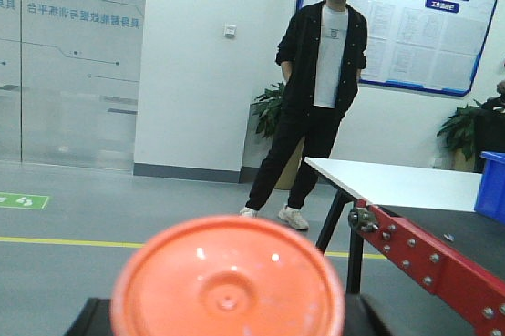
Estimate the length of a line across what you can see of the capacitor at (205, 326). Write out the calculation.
Actual size ≈ 4.3 cm
Edges: (111, 326), (343, 326)
Apparent size = 343 − 111 = 232 px
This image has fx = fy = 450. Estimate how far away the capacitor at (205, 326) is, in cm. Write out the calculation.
Distance from the camera = focal length × actual size ÷ apparent size = 450 × 4.3 ÷ 232 = 8.3 cm
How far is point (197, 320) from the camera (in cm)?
8.3
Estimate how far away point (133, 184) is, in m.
3.79
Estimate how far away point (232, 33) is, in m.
3.69
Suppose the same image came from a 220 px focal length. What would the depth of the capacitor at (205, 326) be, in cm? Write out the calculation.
Distance from the camera = focal length × actual size ÷ apparent size = 220 × 4.3 ÷ 232 = 4.1 cm
